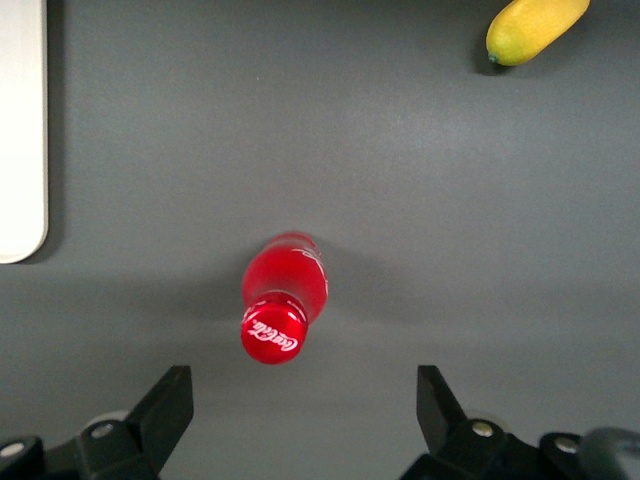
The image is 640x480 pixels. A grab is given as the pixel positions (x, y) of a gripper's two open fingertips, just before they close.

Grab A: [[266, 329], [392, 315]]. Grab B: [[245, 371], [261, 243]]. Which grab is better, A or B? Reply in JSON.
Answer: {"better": "B", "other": "finger_hits_object"}

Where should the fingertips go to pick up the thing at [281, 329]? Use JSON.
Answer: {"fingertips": [[224, 310], [331, 307]]}

